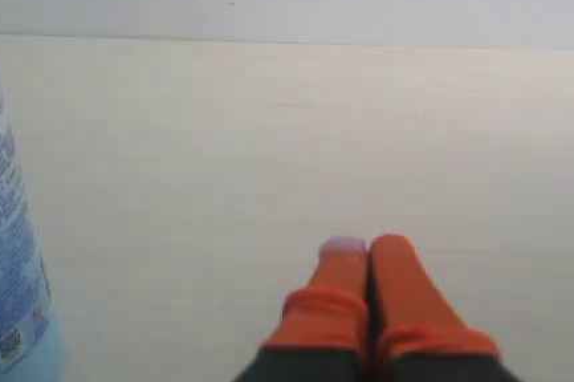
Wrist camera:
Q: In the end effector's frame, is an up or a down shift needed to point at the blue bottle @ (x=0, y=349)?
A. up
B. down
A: B
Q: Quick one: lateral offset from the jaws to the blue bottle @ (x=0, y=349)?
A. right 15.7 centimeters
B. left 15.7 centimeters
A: B
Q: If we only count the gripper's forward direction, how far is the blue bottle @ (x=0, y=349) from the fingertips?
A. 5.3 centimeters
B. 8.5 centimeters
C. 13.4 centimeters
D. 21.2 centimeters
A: C
